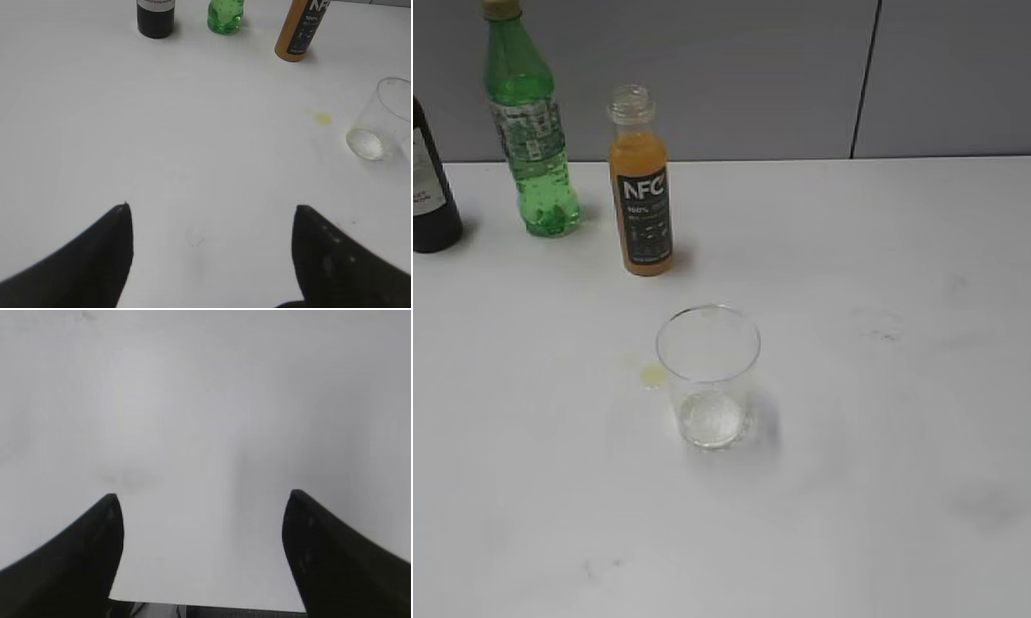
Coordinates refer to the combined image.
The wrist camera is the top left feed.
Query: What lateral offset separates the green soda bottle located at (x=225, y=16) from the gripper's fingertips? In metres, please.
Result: right: 0.024
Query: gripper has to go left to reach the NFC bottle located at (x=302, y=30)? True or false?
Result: False.
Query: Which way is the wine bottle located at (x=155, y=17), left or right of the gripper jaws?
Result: left
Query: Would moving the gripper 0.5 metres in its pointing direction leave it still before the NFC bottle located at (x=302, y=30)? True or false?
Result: False.
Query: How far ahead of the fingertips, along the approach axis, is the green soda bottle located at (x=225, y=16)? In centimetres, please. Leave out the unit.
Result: 43.8
